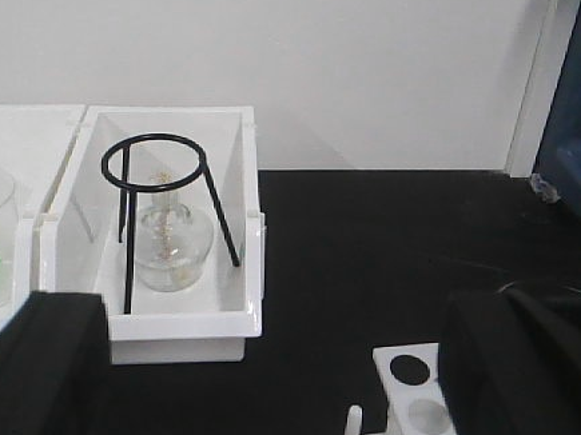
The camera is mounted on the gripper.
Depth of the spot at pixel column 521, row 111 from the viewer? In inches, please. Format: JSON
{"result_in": 28.0}
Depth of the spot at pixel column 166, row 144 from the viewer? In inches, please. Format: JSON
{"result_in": 21.7}
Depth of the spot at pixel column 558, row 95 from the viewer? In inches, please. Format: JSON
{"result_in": 26.9}
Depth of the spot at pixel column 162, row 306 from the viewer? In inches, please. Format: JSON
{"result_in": 22.1}
